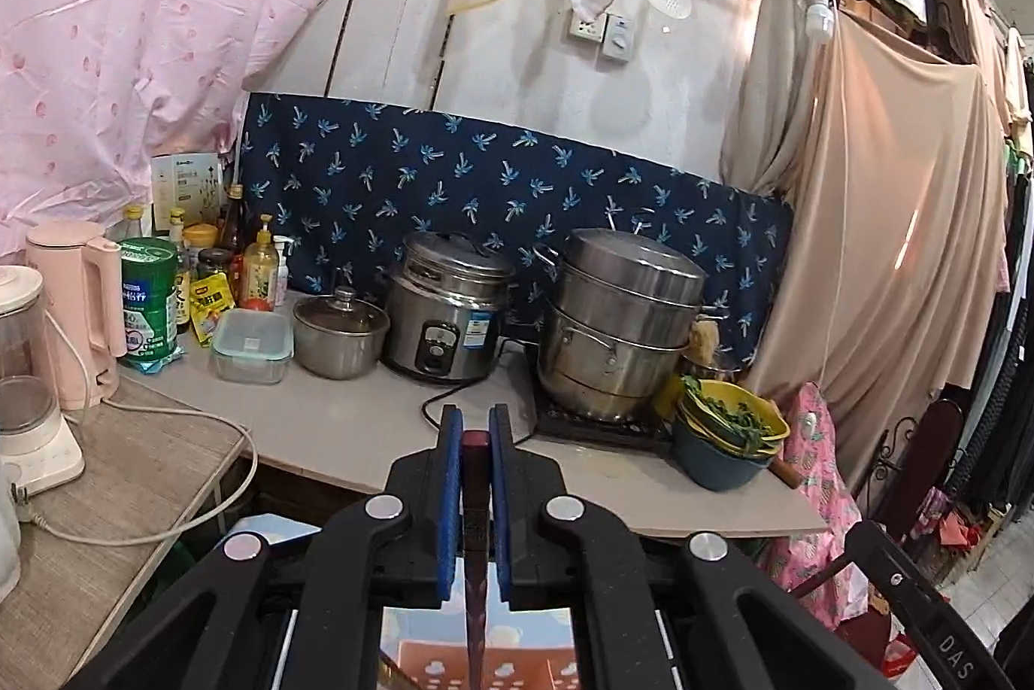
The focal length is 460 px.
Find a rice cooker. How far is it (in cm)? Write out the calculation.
Position in the image: (446, 302)
Edges: (388, 294), (502, 320)
Size in the image = sqrt((502 - 388)^2 + (320 - 294)^2) = 117 px
Actual size ≈ 22.8 cm
Distance = focal length * actual size / size in the image = 460 * 22.8 / 117 = 89.6 cm
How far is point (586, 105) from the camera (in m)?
1.106
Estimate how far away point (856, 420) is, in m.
0.993
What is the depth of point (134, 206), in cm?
71.5
